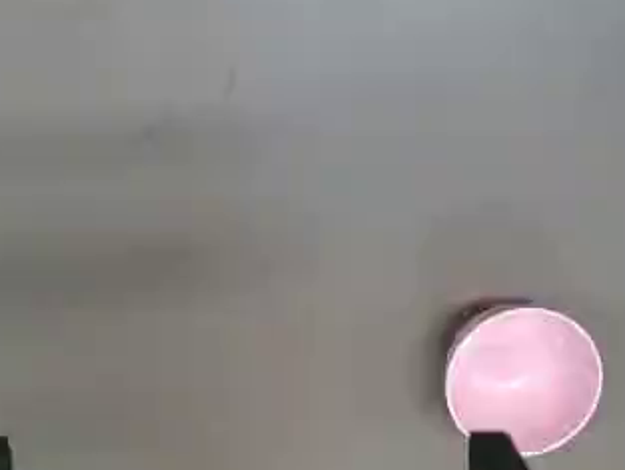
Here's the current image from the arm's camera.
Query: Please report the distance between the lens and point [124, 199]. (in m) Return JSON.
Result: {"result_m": 0.588}
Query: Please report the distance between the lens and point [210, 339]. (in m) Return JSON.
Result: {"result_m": 0.619}
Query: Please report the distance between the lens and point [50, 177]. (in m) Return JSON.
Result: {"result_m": 0.582}
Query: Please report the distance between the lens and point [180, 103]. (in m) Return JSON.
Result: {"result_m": 0.573}
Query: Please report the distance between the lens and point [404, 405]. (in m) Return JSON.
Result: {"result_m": 0.638}
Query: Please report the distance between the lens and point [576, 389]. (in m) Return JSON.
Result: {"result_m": 0.600}
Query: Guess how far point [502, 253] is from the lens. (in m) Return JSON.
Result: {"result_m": 0.612}
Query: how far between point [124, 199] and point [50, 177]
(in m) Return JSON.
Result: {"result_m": 0.058}
